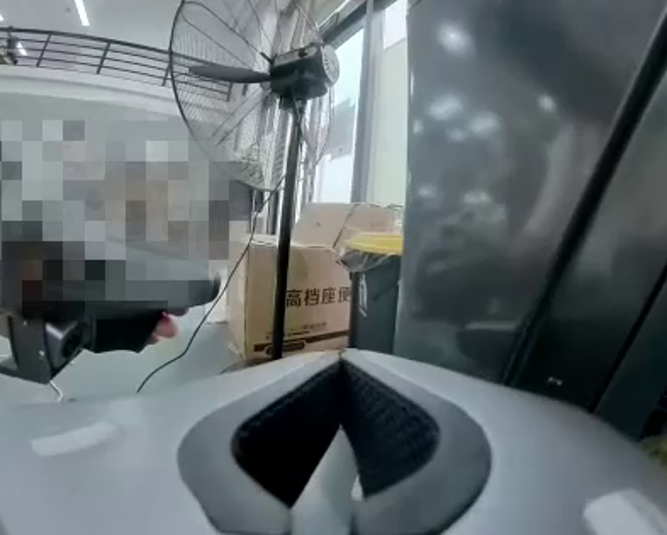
Of the spot at (x=121, y=325) and the spot at (x=396, y=152), is the latter farther from the camera? Yes or no? Answer: yes
How far is the spot at (x=381, y=291) from me, looking through this camera? (in centimeters) Reply in plain English. Answer: I'd say 62.5 centimetres.
Could you tell me how far apart the spot at (x=121, y=325) and the spot at (x=358, y=22) really are? (in centimeters) Reply in plain English. Answer: That's roughly 255.7 centimetres.
Estimate the camera's range to the spot at (x=345, y=214). (in centimeters) Reply in plain English. Answer: Its depth is about 109.5 centimetres.
In the actual world, the spot at (x=345, y=214) is how far from the spot at (x=218, y=362)? (in centimeters) Reply in plain English. Answer: 78.4 centimetres
how far away is the spot at (x=364, y=99) from the camera in this shot
(in centimeters) Reply in plain English. Answer: About 153.0 centimetres from the camera.
Estimate how far the spot at (x=364, y=99) lies from the spot at (x=381, y=291) in the physical scene. (in centimeters) Reply in plain English. Answer: Roughly 151.7 centimetres in a straight line.
From where this photo was taken, how far away is the spot at (x=218, y=362)? (in centimeters) Reply in plain English. Answer: Approximately 91.3 centimetres.
